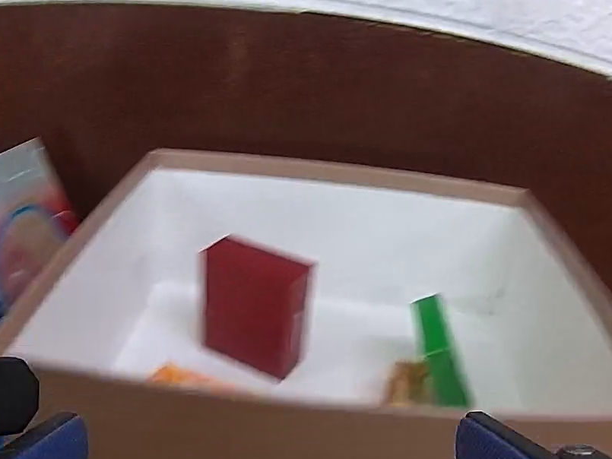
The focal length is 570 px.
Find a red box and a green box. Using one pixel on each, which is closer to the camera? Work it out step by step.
Red box: at (256, 312), depth ≈ 37.3 cm
Green box: at (442, 350), depth ≈ 33.7 cm
Compare the depths: 33.7 < 37.3
Closer to the camera: green box
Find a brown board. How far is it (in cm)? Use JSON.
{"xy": [260, 107], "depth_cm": 45.1}
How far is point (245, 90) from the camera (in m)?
0.45
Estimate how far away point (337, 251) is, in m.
0.46
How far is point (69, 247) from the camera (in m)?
0.30
